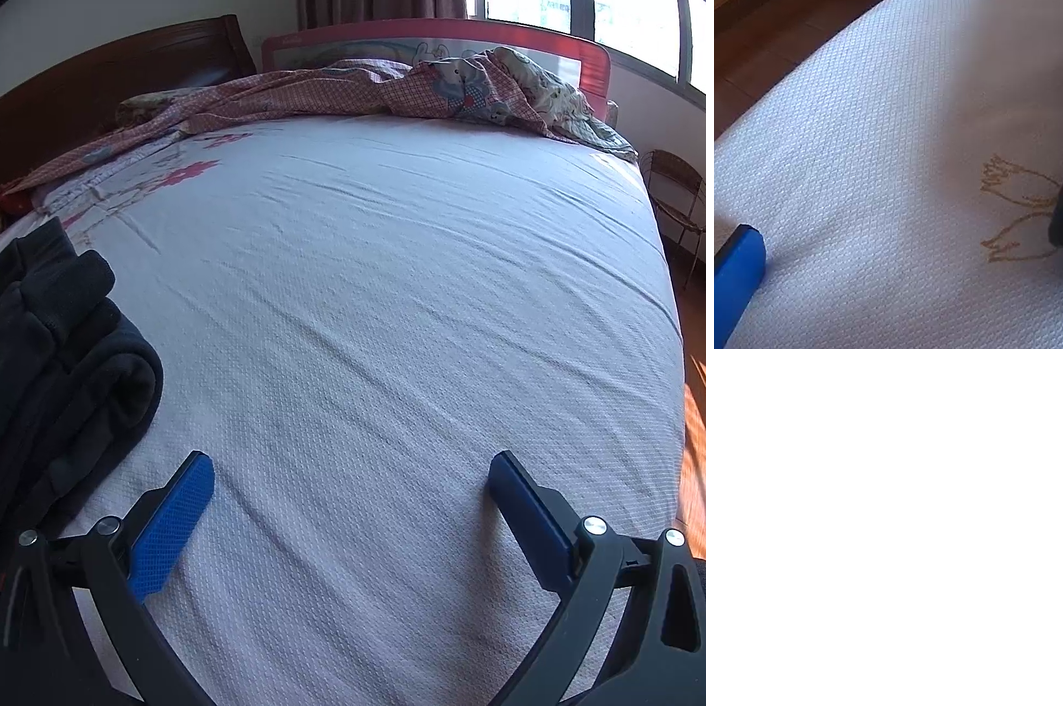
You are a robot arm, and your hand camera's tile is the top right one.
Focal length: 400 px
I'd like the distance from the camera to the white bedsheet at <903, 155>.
about 13.5 centimeters
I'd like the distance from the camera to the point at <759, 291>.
about 11.2 centimeters
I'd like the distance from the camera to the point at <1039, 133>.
about 13.6 centimeters
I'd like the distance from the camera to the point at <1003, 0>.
about 18.3 centimeters
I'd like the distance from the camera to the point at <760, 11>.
about 103.4 centimeters
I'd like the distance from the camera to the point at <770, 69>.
about 94.0 centimeters
